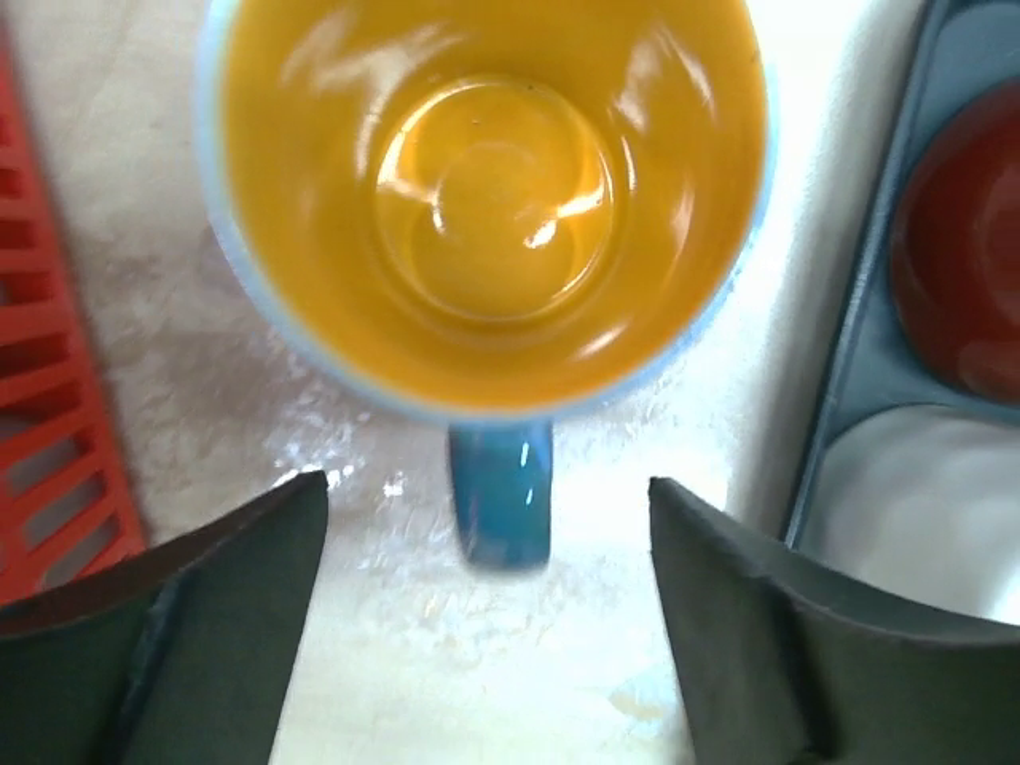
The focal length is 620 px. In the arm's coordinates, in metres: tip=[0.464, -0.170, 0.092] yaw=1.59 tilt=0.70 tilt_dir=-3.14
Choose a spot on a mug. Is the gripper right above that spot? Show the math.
Mug: at (486, 206)
Spot straight below the gripper: (485, 490)
Gap right in the image ≈ -0.001 m
Gap up in the image ≈ 0.073 m
Image right, in the arm's axes = (cos(yaw), sin(yaw)) = (cos(1.59), sin(1.59)) = (-0.019, 1.000)
Image up, in the arm's axes = (-sin(yaw), cos(yaw)) = (-1.000, -0.019)
Move = gap right × image right + gap up × image up = -0.001 × (-0.019, 1.000) + 0.073 × (-1.000, -0.019) = (-0.073, -0.002) m
Goal = tip + move = (0.464, -0.170) + (-0.073, -0.002) = (0.391, -0.172) m
Length of the move = √((-0.073)² + (-0.002)²) = 0.073 m
Lined up (within 0.02 m)? 0.073 ≥ 0.02, so no
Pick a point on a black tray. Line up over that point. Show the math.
Black tray: at (968, 40)
Spot straight below the gripper: (485, 490)
Gap right in the image ≈ 0.149 m
Gap up in the image ≈ 0.126 m
Image right, in the arm's axes = (cos(yaw), sin(yaw)) = (cos(1.59), sin(1.59)) = (-0.019, 1.000)
Image up, in the arm's axes = (-sin(yaw), cos(yaw)) = (-1.000, -0.019)
Move = gap right × image right + gap up × image up = 0.149 × (-0.019, 1.000) + 0.126 × (-1.000, -0.019) = (-0.129, 0.147) m
Goal = tip + move = (0.464, -0.170) + (-0.129, 0.147) = (0.335, -0.023) m
Length of the move = √((-0.129)² + 0.147²) = 0.196 m
Lined up before moving (within 0.02 m)? 0.196 ≥ 0.02, so no
